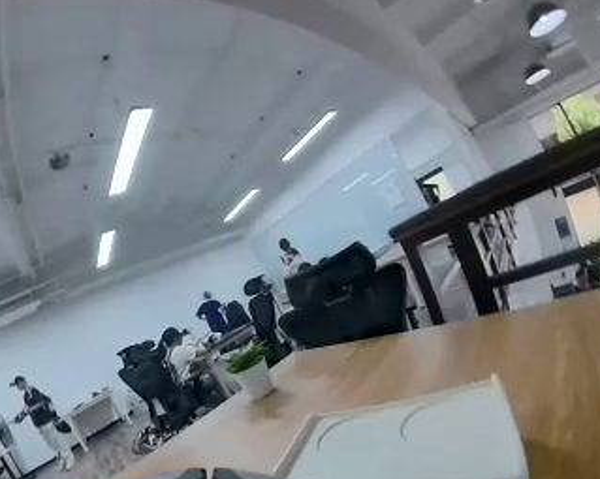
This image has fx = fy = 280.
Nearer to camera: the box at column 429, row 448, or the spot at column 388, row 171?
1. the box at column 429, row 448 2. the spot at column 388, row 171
1
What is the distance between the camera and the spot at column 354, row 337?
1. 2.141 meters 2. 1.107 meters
2
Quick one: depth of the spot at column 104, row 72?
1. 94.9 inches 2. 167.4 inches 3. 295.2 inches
1
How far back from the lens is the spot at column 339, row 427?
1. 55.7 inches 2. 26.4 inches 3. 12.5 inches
3
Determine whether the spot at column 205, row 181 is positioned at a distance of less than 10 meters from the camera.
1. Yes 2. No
1
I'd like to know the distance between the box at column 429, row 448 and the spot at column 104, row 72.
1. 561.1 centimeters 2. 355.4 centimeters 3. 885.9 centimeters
2
